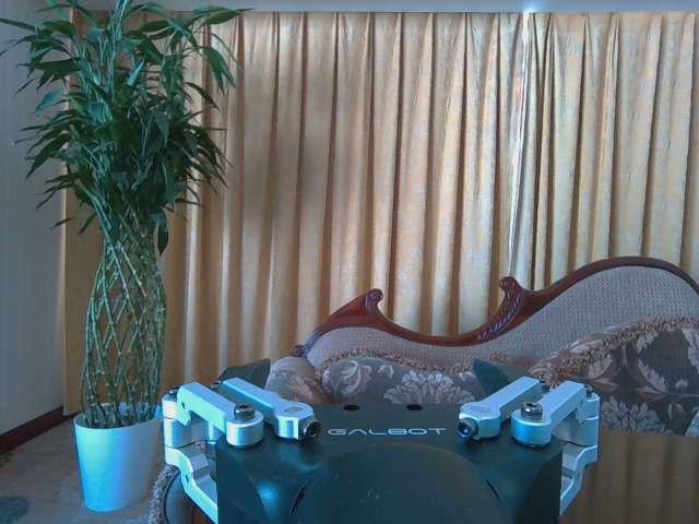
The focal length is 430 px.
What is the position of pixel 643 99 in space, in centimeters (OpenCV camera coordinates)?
(155.6, -89.5, 227.2)

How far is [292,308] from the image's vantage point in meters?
2.45

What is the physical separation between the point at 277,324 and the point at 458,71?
5.613 ft

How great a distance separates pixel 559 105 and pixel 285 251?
1687mm

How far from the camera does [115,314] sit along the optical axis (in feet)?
5.64

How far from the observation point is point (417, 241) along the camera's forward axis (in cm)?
233.8

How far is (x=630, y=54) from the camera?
2.27m

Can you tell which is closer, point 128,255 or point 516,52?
point 128,255

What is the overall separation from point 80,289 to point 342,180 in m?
1.64

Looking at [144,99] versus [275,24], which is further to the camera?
[275,24]

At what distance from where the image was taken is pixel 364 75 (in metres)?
2.35

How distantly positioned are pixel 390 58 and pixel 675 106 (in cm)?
152.9

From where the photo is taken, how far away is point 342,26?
92.36 inches

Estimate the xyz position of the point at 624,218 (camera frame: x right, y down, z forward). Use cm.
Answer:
(146.7, -26.3, 229.9)

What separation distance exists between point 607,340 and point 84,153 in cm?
207.3

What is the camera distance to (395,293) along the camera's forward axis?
237.2 centimetres

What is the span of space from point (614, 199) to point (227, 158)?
212.4cm

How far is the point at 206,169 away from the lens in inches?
81.22

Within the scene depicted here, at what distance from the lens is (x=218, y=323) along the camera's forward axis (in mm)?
2433

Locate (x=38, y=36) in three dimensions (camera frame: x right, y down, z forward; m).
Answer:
(-1.253, -0.927, 1.712)

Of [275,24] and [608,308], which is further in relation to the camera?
[275,24]
